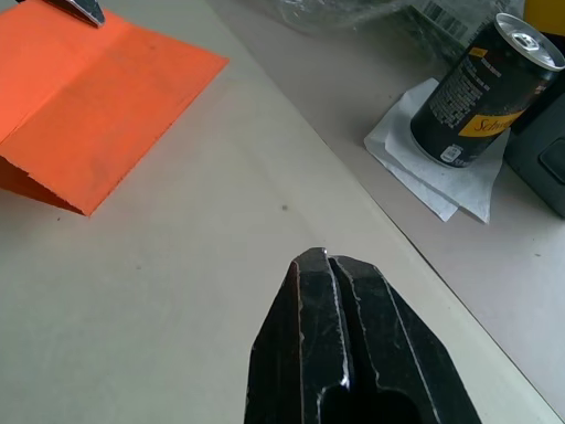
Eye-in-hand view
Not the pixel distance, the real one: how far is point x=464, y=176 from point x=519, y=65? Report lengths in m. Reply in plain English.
Going straight from point x=464, y=176 to point x=519, y=65 covers 0.083 m.
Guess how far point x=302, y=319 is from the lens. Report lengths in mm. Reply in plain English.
In camera coordinates, point x=302, y=319 has a depth of 67 mm.
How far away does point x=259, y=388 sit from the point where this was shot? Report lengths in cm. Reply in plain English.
In this image, the depth of point x=259, y=388 is roughly 6.3 cm.
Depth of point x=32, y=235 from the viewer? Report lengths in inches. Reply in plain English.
Seen from the camera, point x=32, y=235 lies at a depth of 6.5 in.
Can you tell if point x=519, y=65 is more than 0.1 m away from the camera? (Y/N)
Y
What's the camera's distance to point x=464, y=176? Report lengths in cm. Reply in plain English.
Point x=464, y=176 appears at a camera distance of 30.0 cm.
